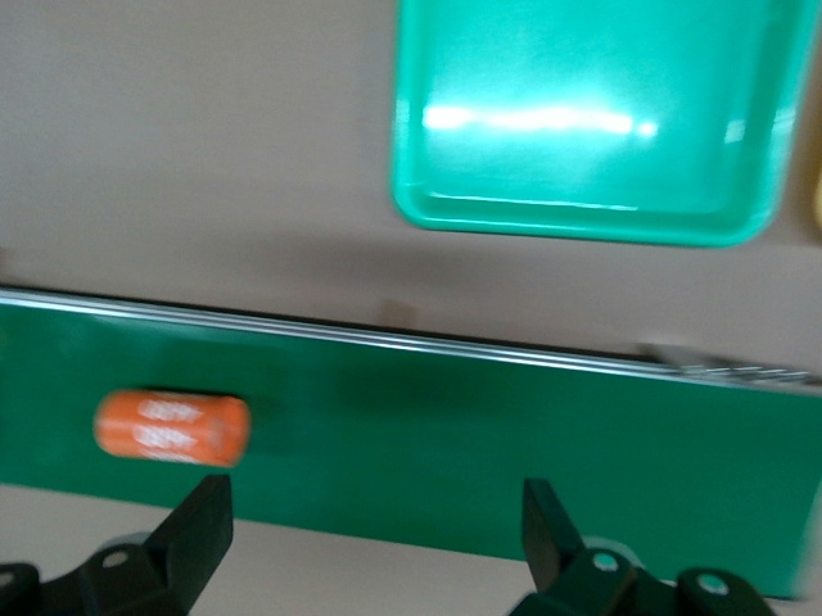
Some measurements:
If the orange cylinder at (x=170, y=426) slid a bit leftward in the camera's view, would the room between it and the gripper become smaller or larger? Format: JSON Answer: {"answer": "larger"}
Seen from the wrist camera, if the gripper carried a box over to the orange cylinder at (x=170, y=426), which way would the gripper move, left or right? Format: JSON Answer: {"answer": "left"}
